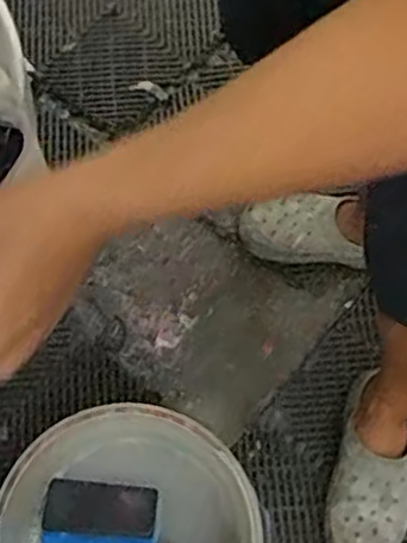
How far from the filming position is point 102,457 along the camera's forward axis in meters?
1.009

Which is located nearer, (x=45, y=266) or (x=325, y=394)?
(x=45, y=266)

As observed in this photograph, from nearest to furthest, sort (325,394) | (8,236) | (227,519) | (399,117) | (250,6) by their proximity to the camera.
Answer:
(399,117) → (8,236) → (250,6) → (227,519) → (325,394)

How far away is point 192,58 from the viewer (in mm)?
1425

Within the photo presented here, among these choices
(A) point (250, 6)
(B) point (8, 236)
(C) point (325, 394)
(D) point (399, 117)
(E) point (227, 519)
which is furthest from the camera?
(C) point (325, 394)

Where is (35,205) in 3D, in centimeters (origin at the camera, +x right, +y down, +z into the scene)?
(-9.1, -3.5, 40.6)

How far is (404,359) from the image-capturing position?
96.1 cm

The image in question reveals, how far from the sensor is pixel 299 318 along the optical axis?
4.125ft

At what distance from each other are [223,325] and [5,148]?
2.646ft

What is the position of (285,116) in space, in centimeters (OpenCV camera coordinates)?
(3.7, -7.1, 35.2)

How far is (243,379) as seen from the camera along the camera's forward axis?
4.020 feet

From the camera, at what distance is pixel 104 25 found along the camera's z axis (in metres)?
1.456

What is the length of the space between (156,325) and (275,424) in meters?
0.250

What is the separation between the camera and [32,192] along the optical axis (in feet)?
1.328

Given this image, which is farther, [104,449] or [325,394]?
[325,394]

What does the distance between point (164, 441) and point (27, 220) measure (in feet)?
2.190

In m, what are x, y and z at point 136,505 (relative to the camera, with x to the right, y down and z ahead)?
(-0.090, 0.312, 0.991)

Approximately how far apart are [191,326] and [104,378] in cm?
16.6

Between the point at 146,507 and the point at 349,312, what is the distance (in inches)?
18.73

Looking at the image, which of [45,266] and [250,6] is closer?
[45,266]

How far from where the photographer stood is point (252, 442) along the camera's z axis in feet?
3.865

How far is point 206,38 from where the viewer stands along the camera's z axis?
1441 mm

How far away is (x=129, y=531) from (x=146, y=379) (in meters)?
0.292
